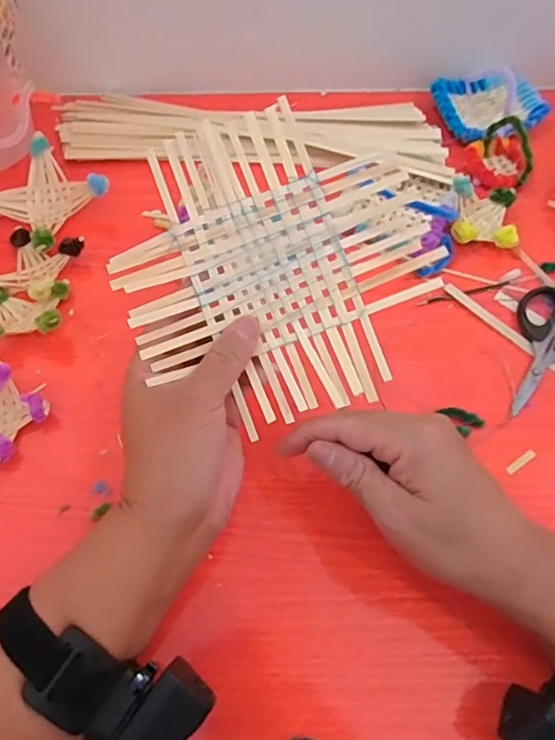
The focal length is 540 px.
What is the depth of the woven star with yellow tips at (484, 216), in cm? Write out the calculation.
Edges: (462, 175), (462, 245)
Real size ≈ 5.8 cm
Size in the image = 245 - 175 = 70 px
Depth = focal length × real size / size in the image = 540 × 5.8 / 70 = 44.7 cm
